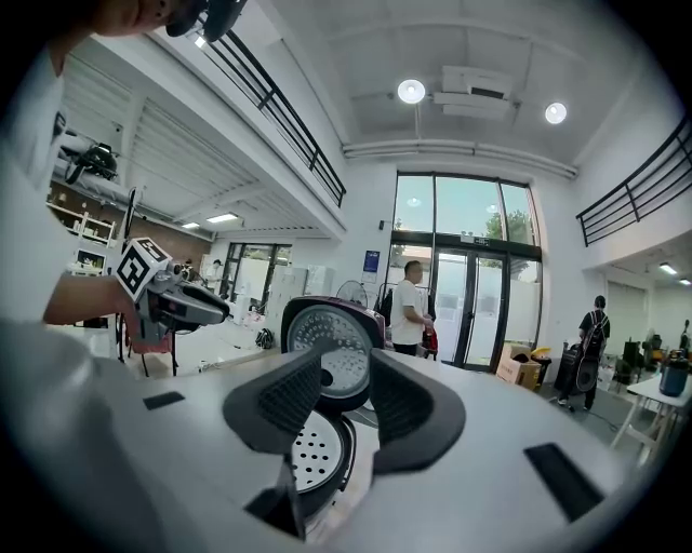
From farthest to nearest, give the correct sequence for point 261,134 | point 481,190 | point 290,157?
point 481,190 → point 290,157 → point 261,134

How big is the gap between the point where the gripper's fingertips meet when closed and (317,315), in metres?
0.275

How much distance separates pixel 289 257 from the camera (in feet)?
13.610

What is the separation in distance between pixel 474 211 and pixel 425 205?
1.144 meters

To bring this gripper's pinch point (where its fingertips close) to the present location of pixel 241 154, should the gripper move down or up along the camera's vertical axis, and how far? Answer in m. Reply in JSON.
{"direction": "up", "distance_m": 1.238}

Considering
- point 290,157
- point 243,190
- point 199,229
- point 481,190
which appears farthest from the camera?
point 199,229

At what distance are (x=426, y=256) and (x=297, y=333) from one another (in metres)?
3.357

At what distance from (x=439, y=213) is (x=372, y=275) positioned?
82.50 inches

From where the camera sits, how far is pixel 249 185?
2185 millimetres

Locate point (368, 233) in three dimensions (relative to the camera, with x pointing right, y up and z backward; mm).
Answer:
(446, 845, -3500)

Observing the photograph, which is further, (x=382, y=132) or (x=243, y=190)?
(x=382, y=132)

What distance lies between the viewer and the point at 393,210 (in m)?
3.411

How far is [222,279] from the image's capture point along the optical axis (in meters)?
4.823

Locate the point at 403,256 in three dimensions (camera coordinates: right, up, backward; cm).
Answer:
(119.2, 33.6, -335.4)

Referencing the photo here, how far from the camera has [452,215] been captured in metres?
3.168

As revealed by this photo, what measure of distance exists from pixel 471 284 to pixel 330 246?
3.169 m

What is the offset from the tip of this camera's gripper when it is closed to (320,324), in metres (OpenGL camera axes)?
(-0.057, -0.071, -0.266)

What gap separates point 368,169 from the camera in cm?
383.5

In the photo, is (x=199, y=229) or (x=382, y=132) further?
(x=199, y=229)

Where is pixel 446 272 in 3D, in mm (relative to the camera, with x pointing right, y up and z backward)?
(2013, -9, -3049)

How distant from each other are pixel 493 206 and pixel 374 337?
449.2 cm

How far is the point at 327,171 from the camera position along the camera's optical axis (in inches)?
121.50

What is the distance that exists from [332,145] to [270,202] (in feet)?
6.614

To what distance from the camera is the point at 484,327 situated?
2586 mm

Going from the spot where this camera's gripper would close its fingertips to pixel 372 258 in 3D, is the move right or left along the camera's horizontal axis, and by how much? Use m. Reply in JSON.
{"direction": "right", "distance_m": 0.521}

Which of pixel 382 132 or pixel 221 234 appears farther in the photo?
pixel 221 234

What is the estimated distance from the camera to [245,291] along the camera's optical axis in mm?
4738
